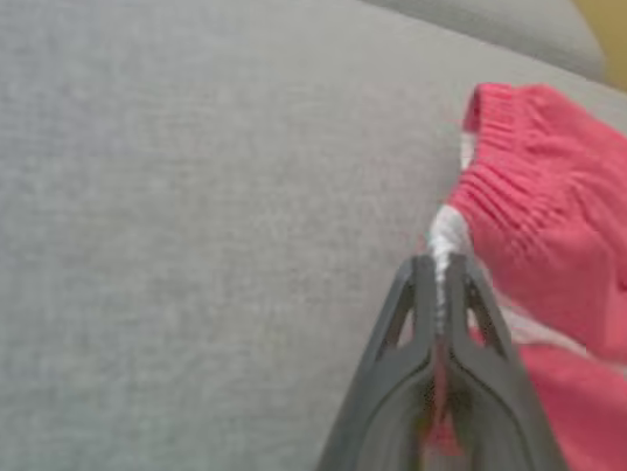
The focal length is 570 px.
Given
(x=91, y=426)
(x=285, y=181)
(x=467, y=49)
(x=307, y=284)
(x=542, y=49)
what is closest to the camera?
(x=91, y=426)

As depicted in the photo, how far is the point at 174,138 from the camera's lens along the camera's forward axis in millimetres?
187

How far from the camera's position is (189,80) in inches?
8.26

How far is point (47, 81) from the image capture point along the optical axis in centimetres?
18.5

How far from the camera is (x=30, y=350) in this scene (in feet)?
0.432

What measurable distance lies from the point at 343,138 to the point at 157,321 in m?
0.106

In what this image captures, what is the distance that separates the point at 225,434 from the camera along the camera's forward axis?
5.23 inches

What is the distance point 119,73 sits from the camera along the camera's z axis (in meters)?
0.199

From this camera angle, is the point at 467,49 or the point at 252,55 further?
the point at 467,49

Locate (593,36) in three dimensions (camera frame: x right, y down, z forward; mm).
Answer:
(360, -260, 683)

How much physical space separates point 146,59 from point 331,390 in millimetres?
132

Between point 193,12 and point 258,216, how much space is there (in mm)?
115

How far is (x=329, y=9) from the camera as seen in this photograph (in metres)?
0.308

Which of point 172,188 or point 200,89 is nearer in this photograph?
point 172,188

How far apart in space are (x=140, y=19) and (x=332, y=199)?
103mm

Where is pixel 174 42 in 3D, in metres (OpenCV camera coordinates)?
(-0.050, -0.071, 0.224)

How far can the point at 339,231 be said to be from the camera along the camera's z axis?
0.604 ft

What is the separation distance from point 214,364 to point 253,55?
0.140 meters

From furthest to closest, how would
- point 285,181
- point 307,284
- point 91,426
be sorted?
point 285,181 > point 307,284 > point 91,426

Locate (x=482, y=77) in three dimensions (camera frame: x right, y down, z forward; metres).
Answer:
(0.098, -0.093, 0.323)

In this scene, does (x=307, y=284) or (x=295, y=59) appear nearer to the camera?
(x=307, y=284)

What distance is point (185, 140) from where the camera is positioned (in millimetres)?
188

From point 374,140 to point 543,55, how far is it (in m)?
0.465
